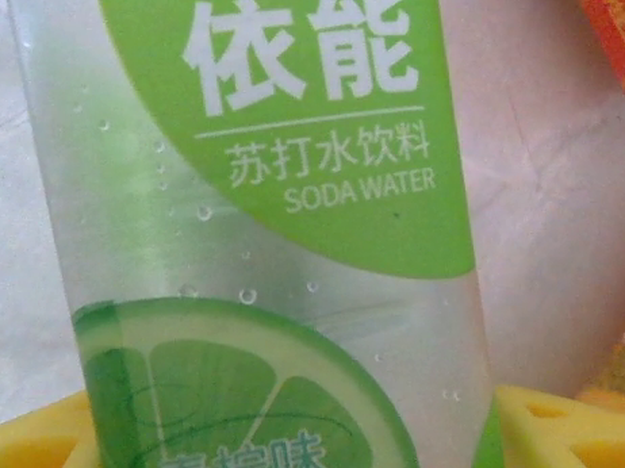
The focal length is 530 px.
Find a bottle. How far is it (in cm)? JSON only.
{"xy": [232, 45], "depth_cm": 5.5}
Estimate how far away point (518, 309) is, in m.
0.135
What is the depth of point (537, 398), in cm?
8.2
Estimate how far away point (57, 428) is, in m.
0.072
